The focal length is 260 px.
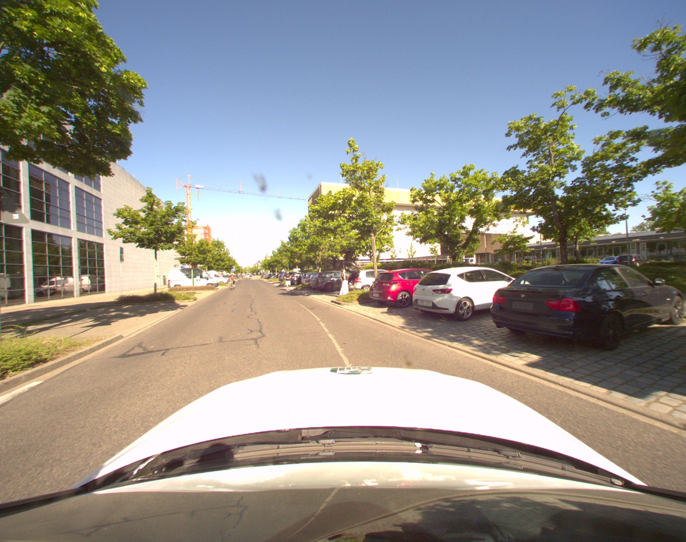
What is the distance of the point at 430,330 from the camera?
6.49 meters

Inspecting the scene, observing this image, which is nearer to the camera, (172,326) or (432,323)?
(432,323)

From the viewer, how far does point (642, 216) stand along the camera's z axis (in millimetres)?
21924

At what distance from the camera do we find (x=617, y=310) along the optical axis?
444 centimetres

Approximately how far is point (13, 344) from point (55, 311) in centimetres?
1228

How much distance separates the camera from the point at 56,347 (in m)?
5.26

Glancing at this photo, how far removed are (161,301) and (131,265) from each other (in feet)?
81.1

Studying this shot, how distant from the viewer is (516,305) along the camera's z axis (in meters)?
4.93

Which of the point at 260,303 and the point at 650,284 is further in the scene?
the point at 260,303

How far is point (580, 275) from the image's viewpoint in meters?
4.69

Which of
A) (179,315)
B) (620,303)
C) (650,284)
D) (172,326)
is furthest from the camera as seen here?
(179,315)

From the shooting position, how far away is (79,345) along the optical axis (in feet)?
19.1

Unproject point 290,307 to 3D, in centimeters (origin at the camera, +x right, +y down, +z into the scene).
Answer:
(-257, 170, 1152)

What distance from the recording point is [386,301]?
9942 millimetres

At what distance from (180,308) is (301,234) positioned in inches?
486

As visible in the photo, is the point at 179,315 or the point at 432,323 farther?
the point at 179,315

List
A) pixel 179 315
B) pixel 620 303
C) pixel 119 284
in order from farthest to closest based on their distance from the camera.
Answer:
1. pixel 119 284
2. pixel 179 315
3. pixel 620 303

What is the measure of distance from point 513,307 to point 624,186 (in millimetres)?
13785

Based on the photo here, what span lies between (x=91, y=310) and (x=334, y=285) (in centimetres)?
1363

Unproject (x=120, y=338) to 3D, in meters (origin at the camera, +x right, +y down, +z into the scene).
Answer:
(-6.05, 1.81, 6.84)

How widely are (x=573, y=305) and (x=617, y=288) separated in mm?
1402

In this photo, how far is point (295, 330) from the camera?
697 centimetres

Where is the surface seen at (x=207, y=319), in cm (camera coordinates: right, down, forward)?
(-512, 181, 938)
